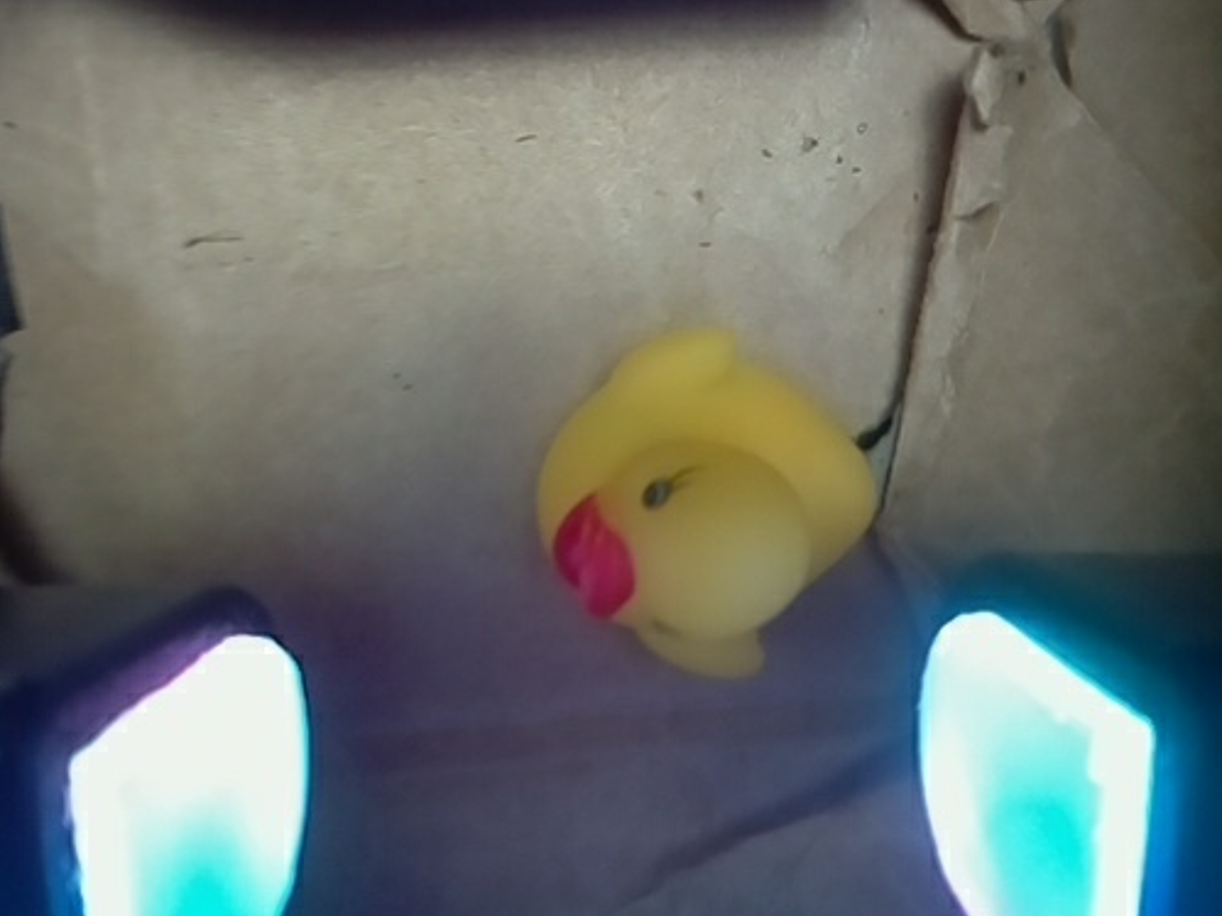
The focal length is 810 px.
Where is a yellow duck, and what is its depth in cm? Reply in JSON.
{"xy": [701, 493], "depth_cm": 6.8}
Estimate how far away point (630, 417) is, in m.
0.08
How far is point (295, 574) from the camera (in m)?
0.09
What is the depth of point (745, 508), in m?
0.07
